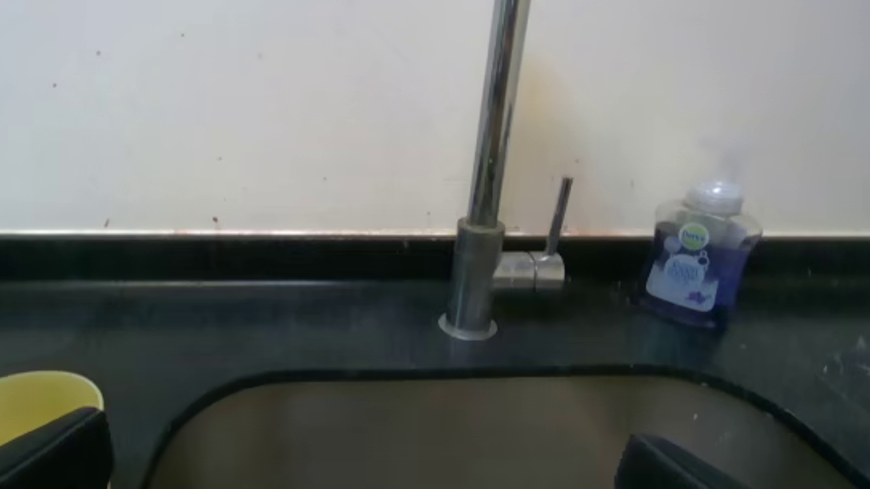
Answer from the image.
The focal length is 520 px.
measured fingertip distance to the soap bottle seen at <704, 261>: 0.384 metres.
the faucet seen at <496, 163> lateral offset from jaws: 0.067 metres right.
depth at the faucet seen at <496, 163>: 0.337 metres.
